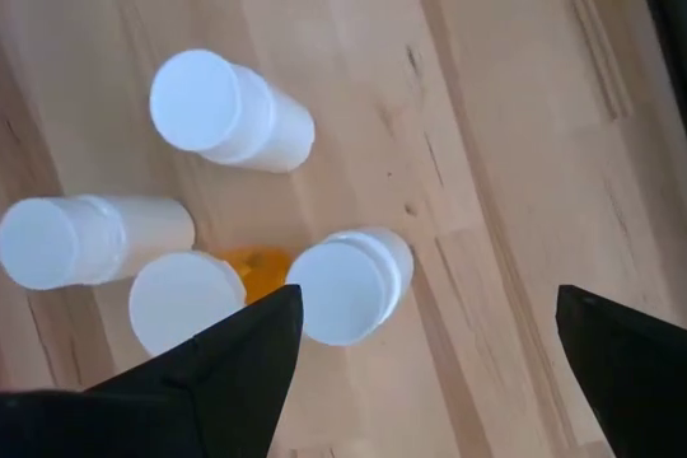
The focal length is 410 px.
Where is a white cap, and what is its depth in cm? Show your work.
Location: (187, 294)
Edges: (132, 322), (230, 266)
Span in pixels = √((230 - 132)² + (322 - 266)²) = 113 px
Real span ≈ 4.4 cm
Distance from the camera = focal length × real span / span in pixels = 410 × 4.4 / 113 = 16.0 cm
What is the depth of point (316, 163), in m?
0.208
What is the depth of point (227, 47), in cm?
21.2
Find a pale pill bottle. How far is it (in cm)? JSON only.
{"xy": [227, 118], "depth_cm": 14.1}
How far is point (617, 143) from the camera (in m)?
0.185
